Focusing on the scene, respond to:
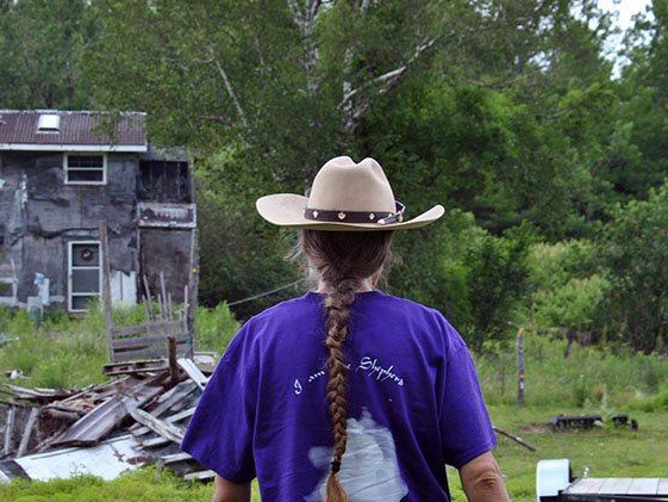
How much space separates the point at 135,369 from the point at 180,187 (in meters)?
16.4

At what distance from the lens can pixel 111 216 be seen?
32.0 metres

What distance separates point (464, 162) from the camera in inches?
909

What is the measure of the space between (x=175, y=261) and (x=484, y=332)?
10.2 m

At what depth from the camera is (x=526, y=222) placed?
26.1 m

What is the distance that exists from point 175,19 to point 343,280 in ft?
62.6

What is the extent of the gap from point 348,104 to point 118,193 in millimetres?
12445

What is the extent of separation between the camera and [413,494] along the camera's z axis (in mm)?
2918

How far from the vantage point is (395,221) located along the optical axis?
319cm

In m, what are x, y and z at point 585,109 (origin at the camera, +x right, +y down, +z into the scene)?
(5.08, -2.86, 22.72)

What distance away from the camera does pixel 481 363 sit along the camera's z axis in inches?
914

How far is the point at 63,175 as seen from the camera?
32.3 m

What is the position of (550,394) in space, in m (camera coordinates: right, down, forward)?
(4.07, 2.68, 20.88)

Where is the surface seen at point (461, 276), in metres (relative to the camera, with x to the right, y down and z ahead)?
(2.93, 0.58, 25.81)

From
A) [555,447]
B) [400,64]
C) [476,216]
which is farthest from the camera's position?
[476,216]

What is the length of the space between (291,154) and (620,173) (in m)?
37.2

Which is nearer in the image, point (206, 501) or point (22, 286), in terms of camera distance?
point (206, 501)

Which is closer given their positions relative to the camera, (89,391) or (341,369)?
(341,369)

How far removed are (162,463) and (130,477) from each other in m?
0.59

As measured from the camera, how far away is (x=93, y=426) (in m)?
14.3

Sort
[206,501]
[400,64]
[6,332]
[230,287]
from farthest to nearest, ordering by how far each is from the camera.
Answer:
1. [230,287]
2. [6,332]
3. [400,64]
4. [206,501]

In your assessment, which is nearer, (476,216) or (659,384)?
(659,384)

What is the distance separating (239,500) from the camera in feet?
10.3
